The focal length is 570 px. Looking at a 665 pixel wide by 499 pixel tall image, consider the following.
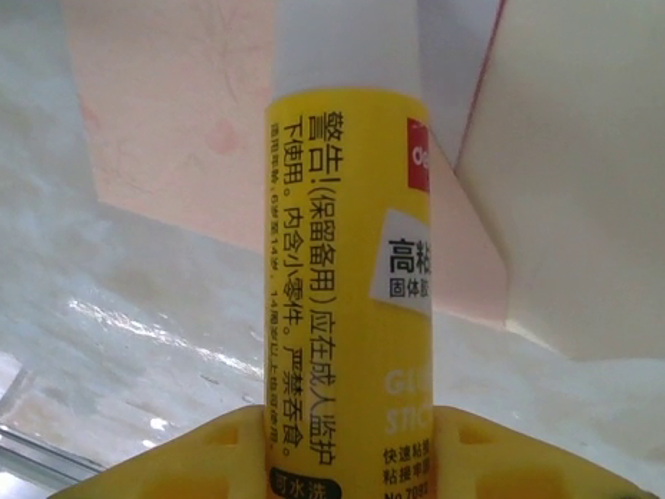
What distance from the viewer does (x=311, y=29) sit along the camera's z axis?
0.258 ft

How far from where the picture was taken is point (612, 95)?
0.091m

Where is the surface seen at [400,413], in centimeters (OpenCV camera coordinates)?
(0.9, 2.2, 7.6)

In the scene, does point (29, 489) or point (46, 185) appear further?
point (29, 489)

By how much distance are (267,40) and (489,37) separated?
0.041 metres

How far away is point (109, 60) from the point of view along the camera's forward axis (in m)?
0.124

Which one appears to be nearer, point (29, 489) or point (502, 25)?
point (502, 25)

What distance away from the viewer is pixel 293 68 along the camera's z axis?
8.0 centimetres

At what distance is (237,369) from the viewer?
192 millimetres

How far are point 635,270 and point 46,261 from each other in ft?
0.584

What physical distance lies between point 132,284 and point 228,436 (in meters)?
0.112

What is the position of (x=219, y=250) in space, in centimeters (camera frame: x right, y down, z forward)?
(-3.1, 0.0, 15.5)

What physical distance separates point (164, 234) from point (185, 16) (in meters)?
0.068

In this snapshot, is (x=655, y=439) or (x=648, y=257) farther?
(x=655, y=439)

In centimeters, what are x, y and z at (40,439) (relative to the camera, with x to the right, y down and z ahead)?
(-16.5, 10.7, 32.1)

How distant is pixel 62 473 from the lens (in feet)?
1.141

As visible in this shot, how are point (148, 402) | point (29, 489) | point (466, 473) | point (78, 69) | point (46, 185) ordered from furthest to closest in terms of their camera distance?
point (29, 489), point (148, 402), point (46, 185), point (78, 69), point (466, 473)

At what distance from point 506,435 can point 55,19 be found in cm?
12.4

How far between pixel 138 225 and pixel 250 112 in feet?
0.199

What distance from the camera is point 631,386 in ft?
0.436

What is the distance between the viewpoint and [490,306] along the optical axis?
0.431 ft

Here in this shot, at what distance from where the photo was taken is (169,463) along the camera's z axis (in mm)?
74

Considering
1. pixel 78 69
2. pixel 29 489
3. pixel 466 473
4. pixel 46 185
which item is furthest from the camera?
pixel 29 489
